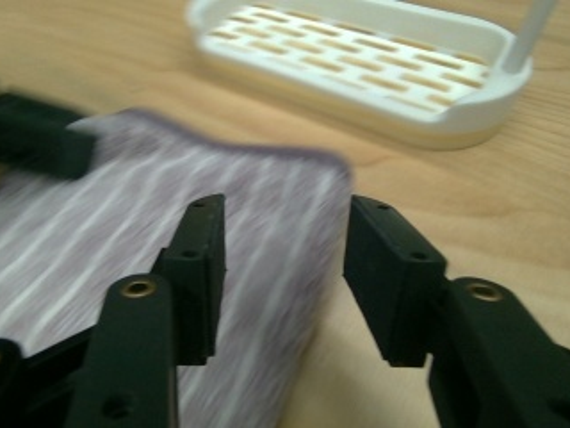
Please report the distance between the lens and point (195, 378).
11.9 centimetres

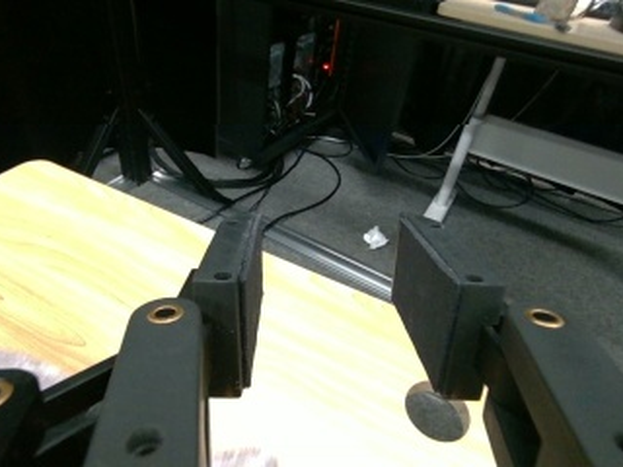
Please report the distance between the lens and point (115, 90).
127.8 centimetres

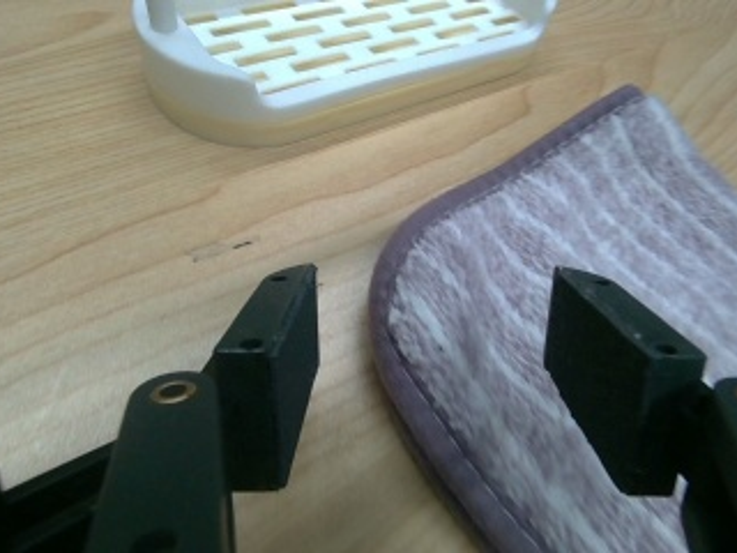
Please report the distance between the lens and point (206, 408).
6.1 centimetres

